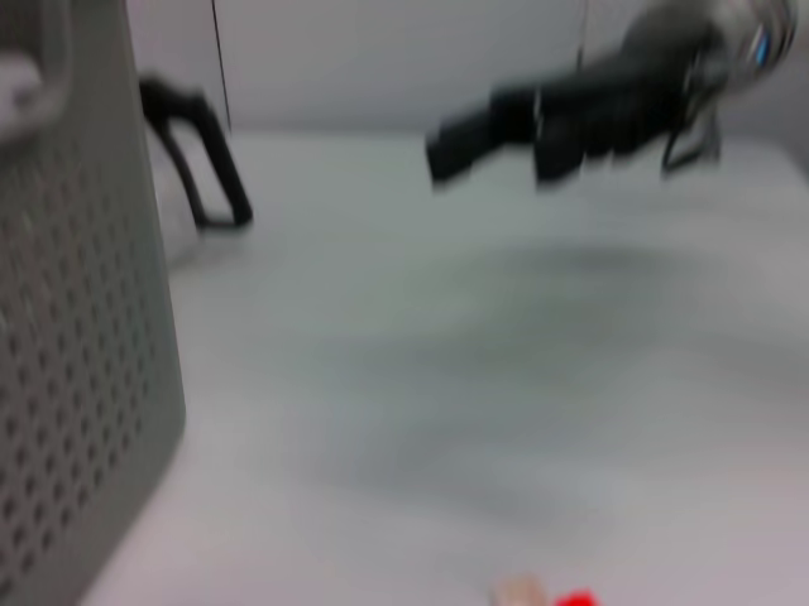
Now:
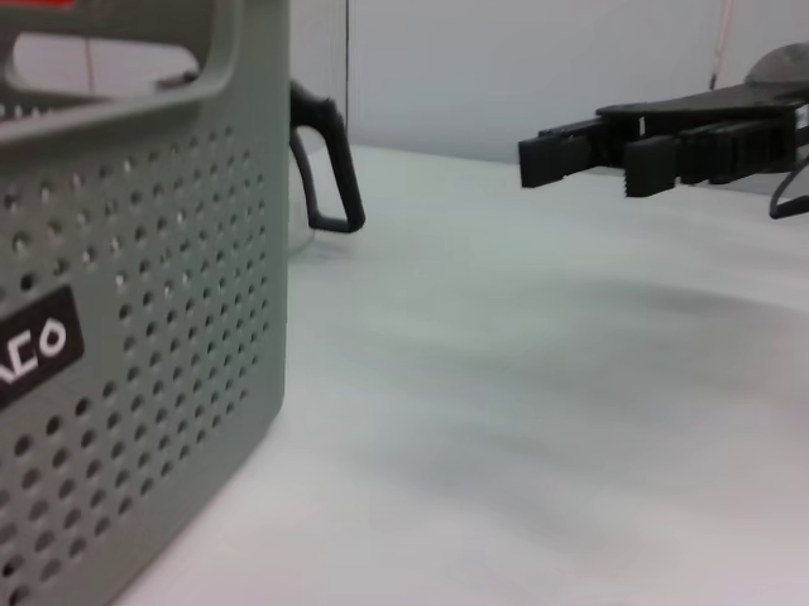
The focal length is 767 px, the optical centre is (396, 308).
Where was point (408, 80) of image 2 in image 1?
[279, 60]
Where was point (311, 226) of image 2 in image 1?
[198, 225]
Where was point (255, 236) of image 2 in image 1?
[123, 257]
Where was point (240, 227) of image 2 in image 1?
[104, 251]
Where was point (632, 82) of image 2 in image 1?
[501, 41]
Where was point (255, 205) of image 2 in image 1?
[118, 226]
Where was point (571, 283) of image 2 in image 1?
[466, 251]
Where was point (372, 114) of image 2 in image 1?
[246, 99]
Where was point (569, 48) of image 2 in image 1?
[435, 13]
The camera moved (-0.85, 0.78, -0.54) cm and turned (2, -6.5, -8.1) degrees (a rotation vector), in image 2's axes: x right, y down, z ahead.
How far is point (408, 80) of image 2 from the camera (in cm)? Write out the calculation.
In image 1: (279, 60)
Lens distortion: small
With the camera's turn undone = (279, 60) rotated by (-2, 6.5, 8.1) degrees = (401, 83)
Parallax in x = 401 - 408 = -7 px, too small to triangulate
Depth ≈ 87.0 cm
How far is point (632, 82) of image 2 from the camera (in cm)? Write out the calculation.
In image 1: (501, 41)
Lens distortion: small
With the camera's turn undone = (501, 41) rotated by (-2, 6.5, 8.1) degrees = (625, 88)
Parallax in x = 625 - 632 = -7 px, too small to triangulate
Depth ≈ 80.8 cm
